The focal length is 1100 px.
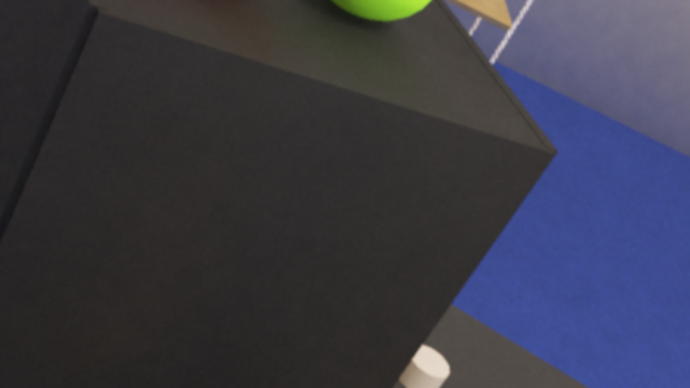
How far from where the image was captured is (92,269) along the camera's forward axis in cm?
53.9

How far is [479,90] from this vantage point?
0.605 meters

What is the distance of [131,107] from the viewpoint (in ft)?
1.605

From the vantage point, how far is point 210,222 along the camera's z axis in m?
0.543

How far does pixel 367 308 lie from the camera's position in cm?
61.1

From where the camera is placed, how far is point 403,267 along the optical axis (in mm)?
600

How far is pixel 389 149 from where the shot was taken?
1.794 feet
